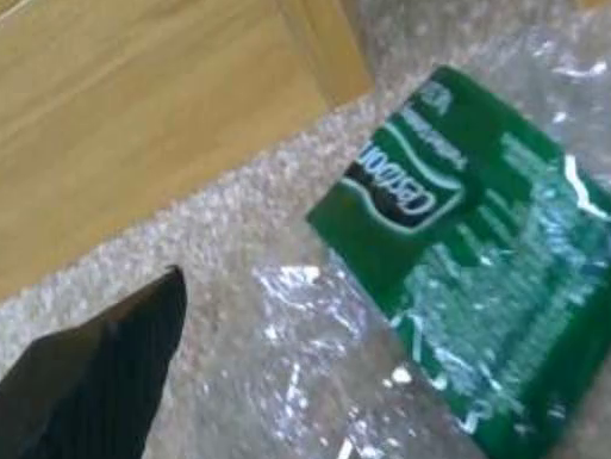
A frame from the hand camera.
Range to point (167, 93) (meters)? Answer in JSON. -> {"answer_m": 0.190}
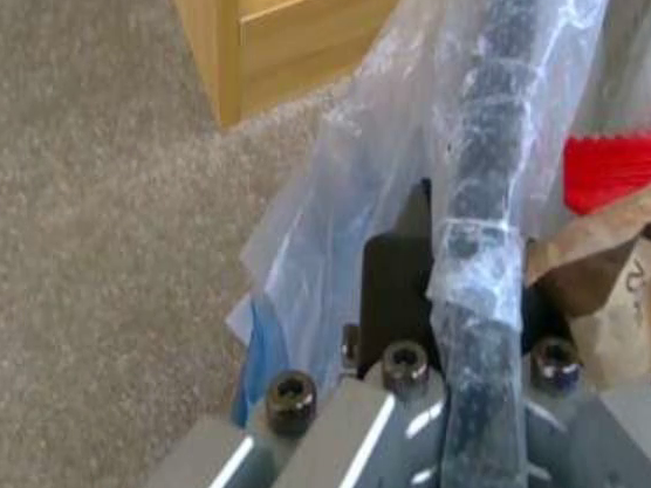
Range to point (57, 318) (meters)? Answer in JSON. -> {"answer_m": 0.379}
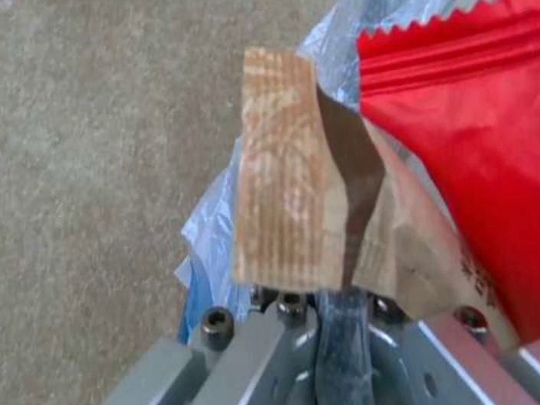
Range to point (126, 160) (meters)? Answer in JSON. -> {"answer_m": 0.405}
